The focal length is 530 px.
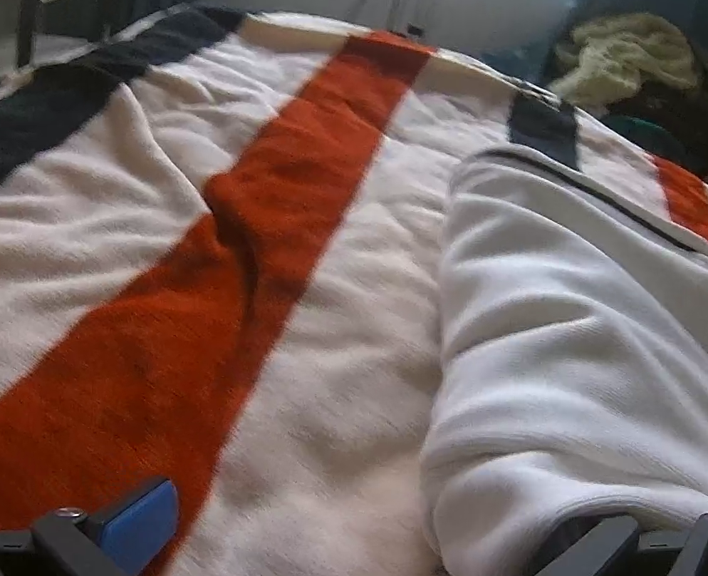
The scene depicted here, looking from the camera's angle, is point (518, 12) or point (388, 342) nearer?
point (388, 342)

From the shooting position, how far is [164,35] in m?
0.524

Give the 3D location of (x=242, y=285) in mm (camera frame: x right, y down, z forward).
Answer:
(-53, -2, 252)

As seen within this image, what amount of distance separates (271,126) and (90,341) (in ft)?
0.774

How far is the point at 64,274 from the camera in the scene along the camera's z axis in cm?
22.4

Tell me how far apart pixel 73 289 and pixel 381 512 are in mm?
161

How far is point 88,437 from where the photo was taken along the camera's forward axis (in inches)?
6.60

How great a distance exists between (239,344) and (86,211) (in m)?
0.125

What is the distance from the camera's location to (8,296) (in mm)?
201

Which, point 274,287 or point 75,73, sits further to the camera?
point 75,73

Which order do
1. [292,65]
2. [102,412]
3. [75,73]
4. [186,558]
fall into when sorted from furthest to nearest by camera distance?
[292,65]
[75,73]
[102,412]
[186,558]

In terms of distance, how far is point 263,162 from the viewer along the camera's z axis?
335 mm

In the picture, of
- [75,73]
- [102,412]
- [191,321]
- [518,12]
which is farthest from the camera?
[518,12]

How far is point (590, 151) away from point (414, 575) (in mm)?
601

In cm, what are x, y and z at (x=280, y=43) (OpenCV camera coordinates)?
(-8.1, -28.3, 56.7)

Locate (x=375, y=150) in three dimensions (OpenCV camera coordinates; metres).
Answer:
(0.017, -0.110, 0.419)

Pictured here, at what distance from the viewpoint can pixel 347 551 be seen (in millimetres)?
162

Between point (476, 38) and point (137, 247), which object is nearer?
point (137, 247)

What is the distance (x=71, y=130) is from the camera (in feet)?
1.024

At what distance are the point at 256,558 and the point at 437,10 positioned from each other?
173.6 cm

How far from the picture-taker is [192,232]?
265 millimetres

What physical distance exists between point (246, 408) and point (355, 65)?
18.87 inches

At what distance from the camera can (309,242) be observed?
282 millimetres
